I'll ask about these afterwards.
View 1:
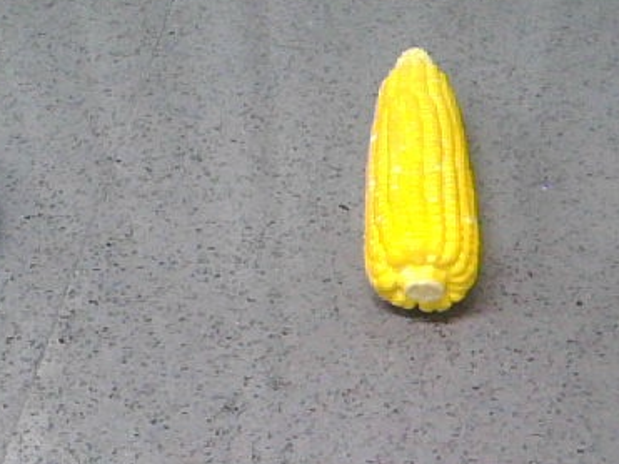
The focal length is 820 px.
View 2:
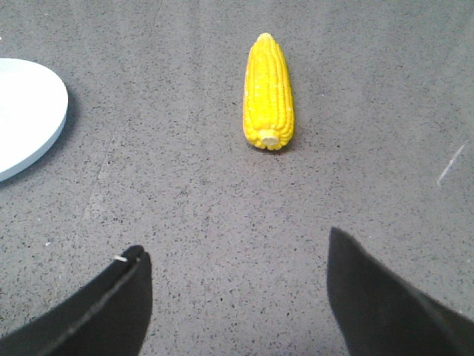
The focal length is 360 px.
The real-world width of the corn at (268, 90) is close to 2.0 inches.
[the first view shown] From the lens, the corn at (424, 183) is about 14.4 inches away.
